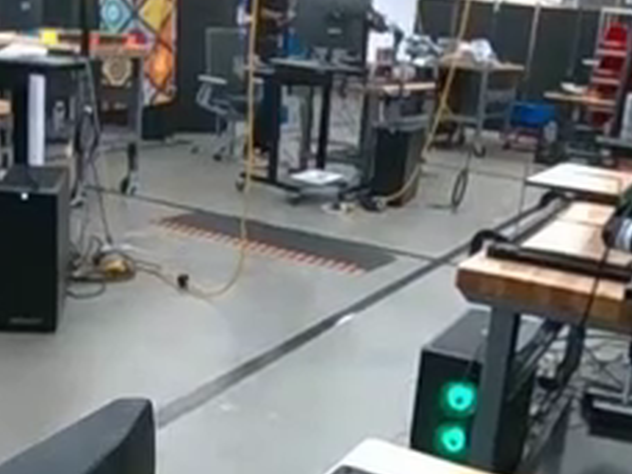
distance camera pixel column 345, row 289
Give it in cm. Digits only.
465.4
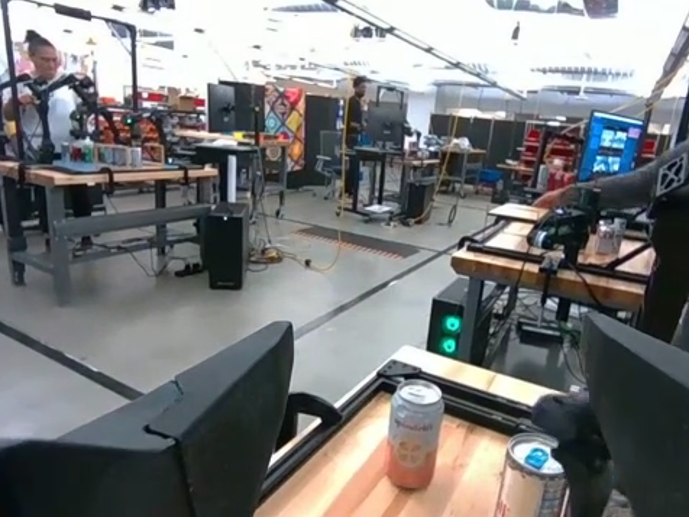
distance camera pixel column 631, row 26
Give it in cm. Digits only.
495.6
